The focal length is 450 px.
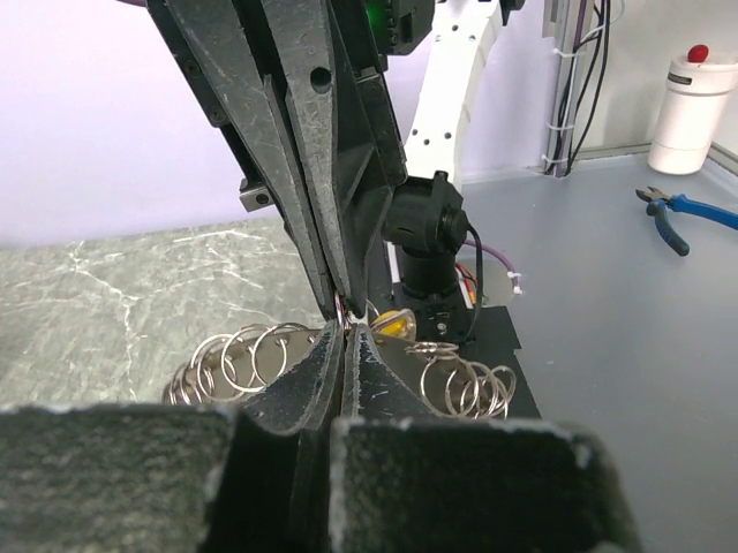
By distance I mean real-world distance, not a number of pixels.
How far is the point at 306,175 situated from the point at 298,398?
0.09 metres

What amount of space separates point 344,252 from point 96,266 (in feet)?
2.27

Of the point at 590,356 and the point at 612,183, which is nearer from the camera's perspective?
the point at 590,356

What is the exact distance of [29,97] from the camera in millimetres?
667

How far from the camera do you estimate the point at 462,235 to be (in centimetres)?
47.6

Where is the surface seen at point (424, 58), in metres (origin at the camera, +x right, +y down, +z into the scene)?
(0.085, -0.328, 0.665)

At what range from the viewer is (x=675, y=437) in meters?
0.37

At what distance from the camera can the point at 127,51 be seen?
0.64 metres

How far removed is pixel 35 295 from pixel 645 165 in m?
0.97

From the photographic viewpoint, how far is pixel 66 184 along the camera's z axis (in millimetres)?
755

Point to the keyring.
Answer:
(243,356)

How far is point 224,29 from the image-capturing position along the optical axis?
146mm

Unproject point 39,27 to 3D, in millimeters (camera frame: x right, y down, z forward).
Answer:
(-449, -346, 613)

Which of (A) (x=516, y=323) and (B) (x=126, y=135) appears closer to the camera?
(A) (x=516, y=323)

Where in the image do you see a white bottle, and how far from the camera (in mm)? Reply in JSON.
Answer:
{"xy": [692, 104], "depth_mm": 639}

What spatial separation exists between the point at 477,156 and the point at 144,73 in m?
0.53

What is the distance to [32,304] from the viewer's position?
2.093 feet

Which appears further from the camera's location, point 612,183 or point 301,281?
point 612,183

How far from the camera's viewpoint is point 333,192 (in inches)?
5.81
